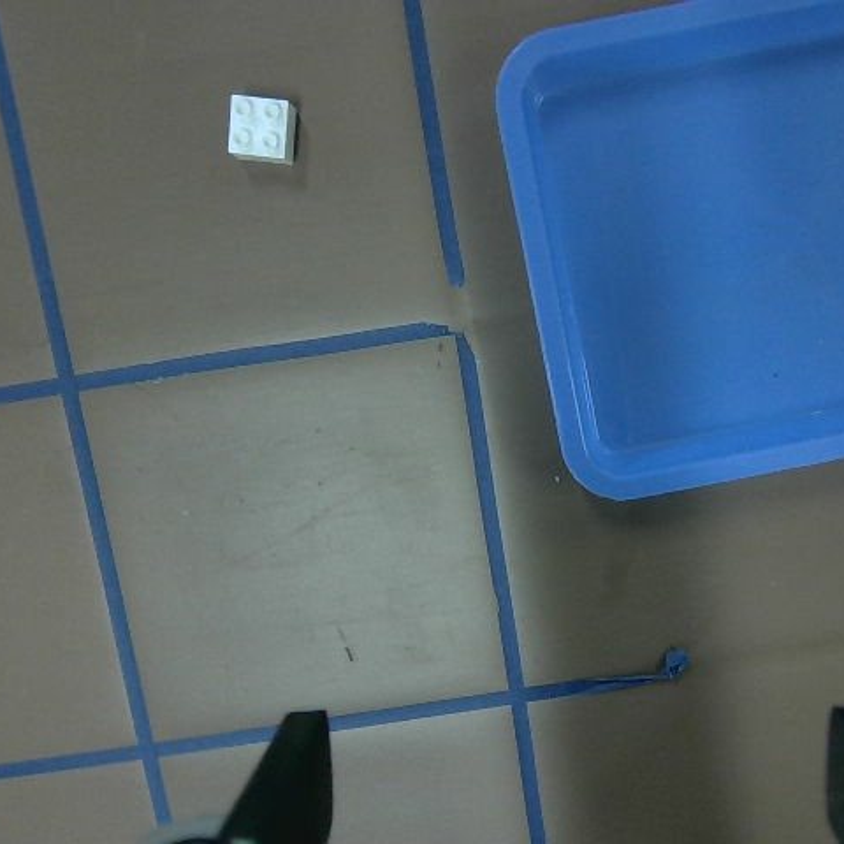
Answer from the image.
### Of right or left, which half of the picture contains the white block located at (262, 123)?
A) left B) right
A

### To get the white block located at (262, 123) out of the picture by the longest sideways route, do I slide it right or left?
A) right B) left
A

